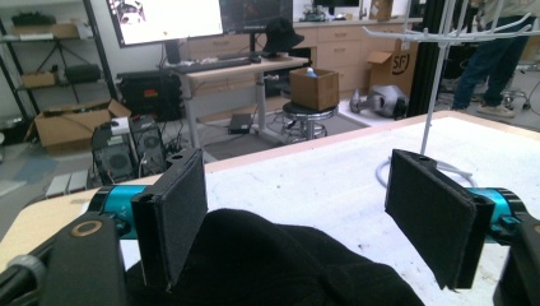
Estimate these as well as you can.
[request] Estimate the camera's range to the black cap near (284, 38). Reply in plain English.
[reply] That's 65.5 inches.
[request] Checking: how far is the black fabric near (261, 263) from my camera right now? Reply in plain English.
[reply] Somewhere near 6.7 inches.
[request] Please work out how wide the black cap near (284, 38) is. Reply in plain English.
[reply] Probably around 8.9 inches.
